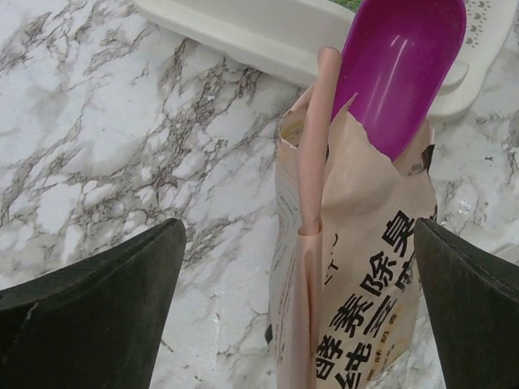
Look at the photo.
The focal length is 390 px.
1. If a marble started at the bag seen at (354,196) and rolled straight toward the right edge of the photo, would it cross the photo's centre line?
no
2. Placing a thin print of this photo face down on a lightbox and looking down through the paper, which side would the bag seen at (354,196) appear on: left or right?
left
